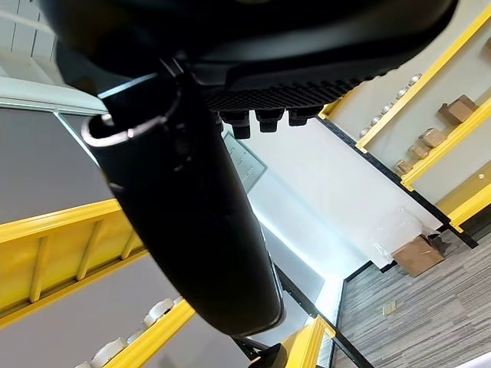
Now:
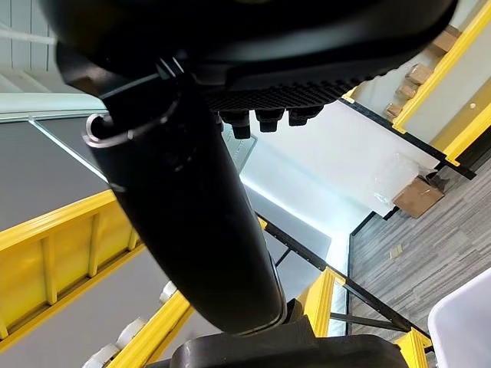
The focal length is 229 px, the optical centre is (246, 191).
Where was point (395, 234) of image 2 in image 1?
[390, 290]
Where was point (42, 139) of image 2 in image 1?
[62, 133]
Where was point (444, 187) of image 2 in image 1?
[445, 250]
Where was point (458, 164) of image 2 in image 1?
[461, 231]
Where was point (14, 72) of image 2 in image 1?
[51, 65]
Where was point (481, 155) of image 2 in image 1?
[485, 225]
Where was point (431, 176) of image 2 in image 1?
[433, 237]
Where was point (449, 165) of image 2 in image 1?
[452, 230]
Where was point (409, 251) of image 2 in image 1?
[402, 311]
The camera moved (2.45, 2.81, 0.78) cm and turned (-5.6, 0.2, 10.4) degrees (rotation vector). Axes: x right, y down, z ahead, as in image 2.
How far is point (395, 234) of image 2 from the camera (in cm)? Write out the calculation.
In image 1: (390, 290)
Lens distortion: small
With the camera's turn undone = (390, 290) rotated by (5.6, -0.2, -10.4) degrees = (398, 238)
Parallax in y = 238 - 234 = 4 px, too small to triangulate
Depth by eye: about 161.6 cm
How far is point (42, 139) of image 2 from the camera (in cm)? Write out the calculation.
In image 1: (62, 133)
Lens distortion: small
With the camera's turn undone = (62, 133) rotated by (5.6, -0.2, -10.4) degrees = (47, 144)
Parallax in x = 47 - 42 = 5 px, too small to triangulate
Depth by eye: about 142.7 cm
